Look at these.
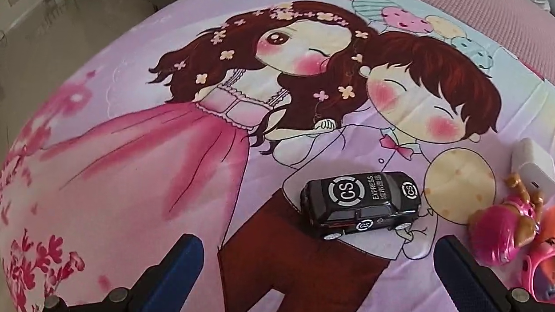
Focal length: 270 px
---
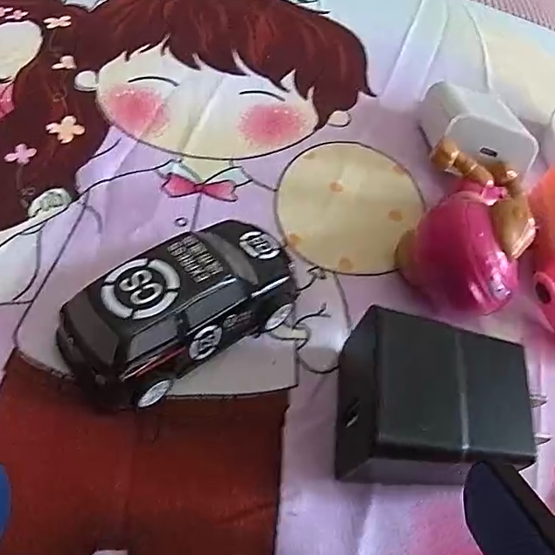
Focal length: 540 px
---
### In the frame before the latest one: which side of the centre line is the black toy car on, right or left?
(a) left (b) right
b

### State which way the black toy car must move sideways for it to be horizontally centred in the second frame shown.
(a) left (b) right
b

